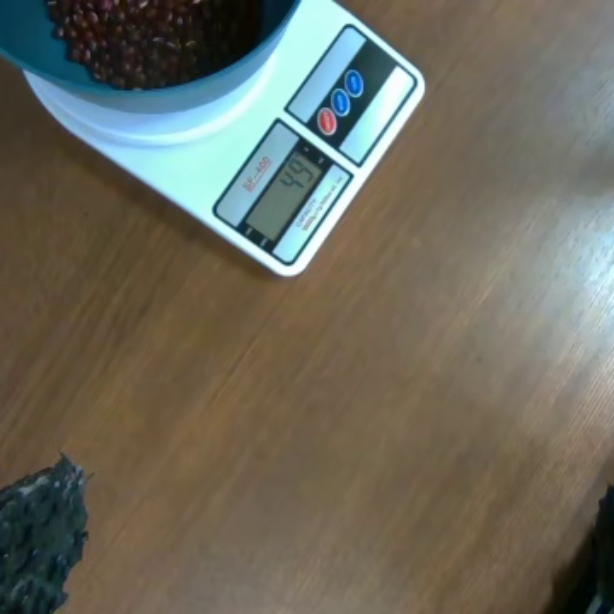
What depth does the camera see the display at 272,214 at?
Close to 12.6 inches.

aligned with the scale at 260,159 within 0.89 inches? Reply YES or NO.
NO

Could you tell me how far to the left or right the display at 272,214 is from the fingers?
1.8 inches to the left, roughly.

